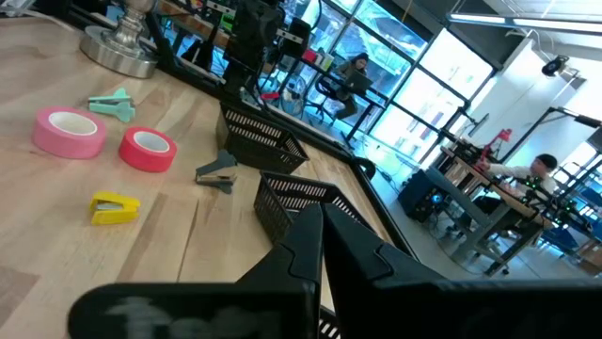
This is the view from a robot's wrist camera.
Does the pink tape roll at [70, 131] show up to the left of the hand in the frame?
Options: Yes | No
Answer:
Yes
Which is closer to the gripper's fingertips, the red roll at [147, 149] or the teal staple remover?
Options: the teal staple remover | the red roll
Answer:
the red roll
If we drive the gripper forward 0.3 meters, do the fingertips go past the point where they'd be even with the pink tape roll at [70, 131]?
Options: Yes | No
Answer:
Yes
